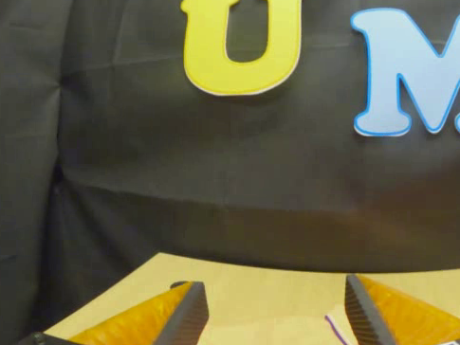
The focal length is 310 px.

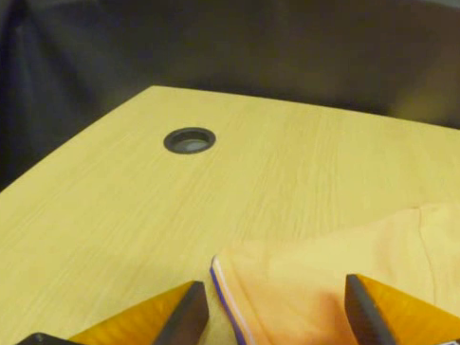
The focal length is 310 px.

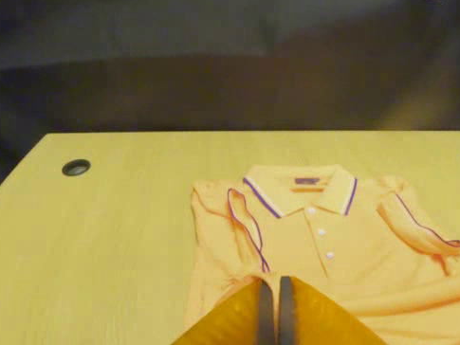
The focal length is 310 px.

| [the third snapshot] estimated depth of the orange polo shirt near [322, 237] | 14.7 inches. |
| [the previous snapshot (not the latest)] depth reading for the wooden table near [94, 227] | 8.3 inches. |
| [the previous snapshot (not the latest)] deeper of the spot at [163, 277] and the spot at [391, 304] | The spot at [163, 277]. |
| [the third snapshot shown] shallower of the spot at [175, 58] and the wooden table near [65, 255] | The wooden table near [65, 255]. |
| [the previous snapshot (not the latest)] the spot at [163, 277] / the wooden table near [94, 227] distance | 2.9 inches. |
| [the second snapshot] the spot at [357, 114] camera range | 14.5 inches. |
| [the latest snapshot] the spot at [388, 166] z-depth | 20.8 inches. |
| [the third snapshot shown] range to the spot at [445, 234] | 14.0 inches. |
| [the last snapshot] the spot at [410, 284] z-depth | 11.2 inches. |
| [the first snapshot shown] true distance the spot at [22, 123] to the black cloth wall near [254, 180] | 31.5 inches. |
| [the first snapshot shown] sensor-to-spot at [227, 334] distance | 18.8 inches. |
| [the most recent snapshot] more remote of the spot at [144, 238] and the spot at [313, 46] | The spot at [313, 46]. |
